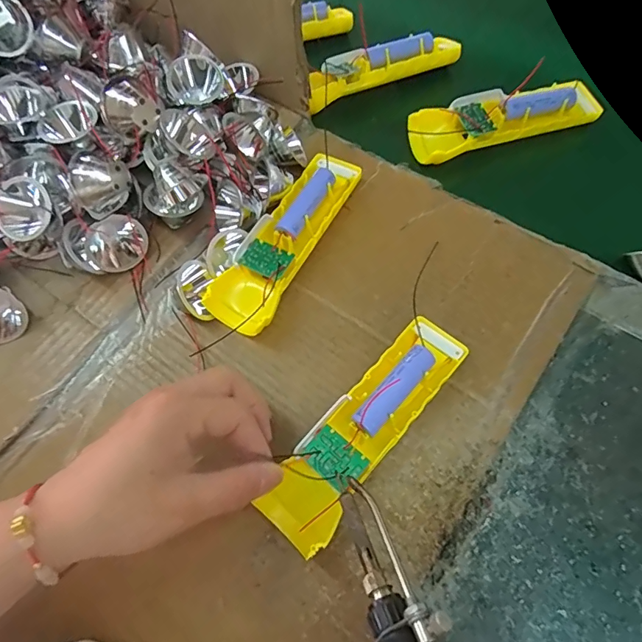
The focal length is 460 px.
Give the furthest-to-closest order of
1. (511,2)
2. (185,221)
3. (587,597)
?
1. (511,2)
2. (185,221)
3. (587,597)

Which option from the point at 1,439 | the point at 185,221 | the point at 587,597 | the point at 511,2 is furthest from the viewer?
the point at 511,2

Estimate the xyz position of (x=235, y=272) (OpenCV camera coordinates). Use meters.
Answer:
(-0.062, -0.035, 0.329)

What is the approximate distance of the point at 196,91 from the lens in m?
0.36

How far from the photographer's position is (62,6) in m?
0.35

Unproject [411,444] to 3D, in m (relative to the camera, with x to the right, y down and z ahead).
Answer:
(0.058, 0.079, 0.292)

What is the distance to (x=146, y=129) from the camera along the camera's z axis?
1.050 ft

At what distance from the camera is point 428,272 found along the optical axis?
332 mm

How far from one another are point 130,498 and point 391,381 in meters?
0.16

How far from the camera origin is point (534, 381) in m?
0.30

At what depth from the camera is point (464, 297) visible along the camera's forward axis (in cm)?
32.5

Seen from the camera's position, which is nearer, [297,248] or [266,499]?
[266,499]

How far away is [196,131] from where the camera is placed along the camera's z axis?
0.34 meters

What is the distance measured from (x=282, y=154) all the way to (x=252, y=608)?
31.4 cm

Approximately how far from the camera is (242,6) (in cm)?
33.8

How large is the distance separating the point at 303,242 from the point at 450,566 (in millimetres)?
229

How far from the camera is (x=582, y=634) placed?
0.819 ft

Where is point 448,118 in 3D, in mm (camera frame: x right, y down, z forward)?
(104, -165, 374)

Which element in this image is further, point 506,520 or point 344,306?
point 344,306

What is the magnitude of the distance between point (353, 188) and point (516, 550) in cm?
26.9

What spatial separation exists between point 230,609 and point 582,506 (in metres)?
0.22

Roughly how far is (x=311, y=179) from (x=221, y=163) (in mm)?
71

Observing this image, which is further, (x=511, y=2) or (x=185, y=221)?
(x=511, y=2)
